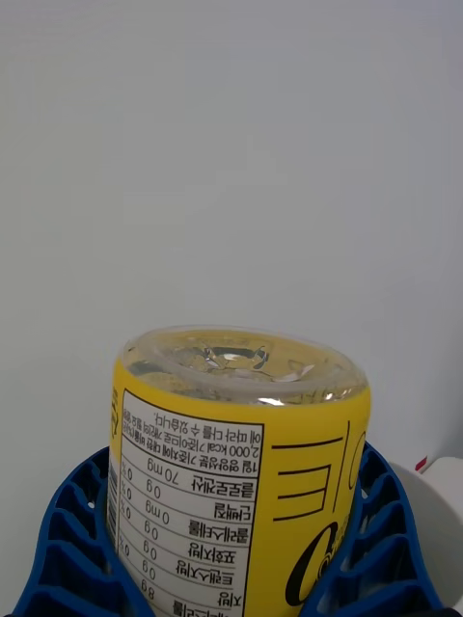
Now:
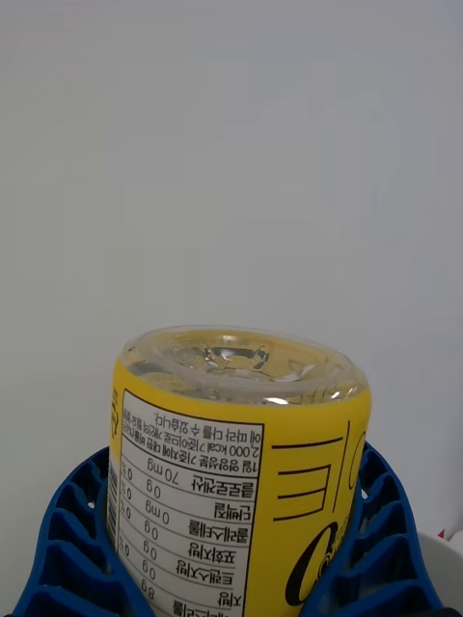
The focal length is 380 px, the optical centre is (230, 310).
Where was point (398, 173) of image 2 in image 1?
[380, 143]
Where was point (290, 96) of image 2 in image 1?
[271, 86]
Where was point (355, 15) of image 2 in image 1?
out of view
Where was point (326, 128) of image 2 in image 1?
[307, 111]
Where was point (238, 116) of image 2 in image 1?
[222, 113]
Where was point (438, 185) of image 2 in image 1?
[421, 150]
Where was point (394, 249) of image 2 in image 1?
[376, 216]
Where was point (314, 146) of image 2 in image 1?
[296, 130]
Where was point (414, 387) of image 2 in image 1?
[395, 337]
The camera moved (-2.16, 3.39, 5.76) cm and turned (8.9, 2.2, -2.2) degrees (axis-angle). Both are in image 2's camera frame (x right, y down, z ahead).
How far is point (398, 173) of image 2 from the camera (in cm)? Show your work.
Match in image 1: (380, 143)
Lens distortion: small
Without the rotation = (380, 143) rotated by (-8.9, -2.2, 2.2) degrees = (361, 216)
Parallax in y = 216 − 173 = 43 px
Pixels from centre = 216 − 310 = -94 px
Depth = (focal length × move down − pixels from centre × move ahead) / parallax = (380 × 3.39 − (-94) × 5.76) / 43 = (1288.2 − (-541.44)) / 43 = 1829.64 / 43 = 42.5 cm
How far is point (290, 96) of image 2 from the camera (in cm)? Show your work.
Match in image 1: (271, 86)
Lens distortion: small
Without the rotation = (271, 86) rotated by (-8.9, -2.2, 2.2) degrees = (261, 161)
Parallax in y = 161 − 96 = 65 px
Pixels from centre = 161 − 310 = -149 px
Depth = (focal length × move down − pixels from centre × move ahead) / parallax = (380 × 3.39 − (-149) × 5.76) / 65 = (1288.2 − (-858.24)) / 65 = 2146.44 / 65 = 33.0 cm
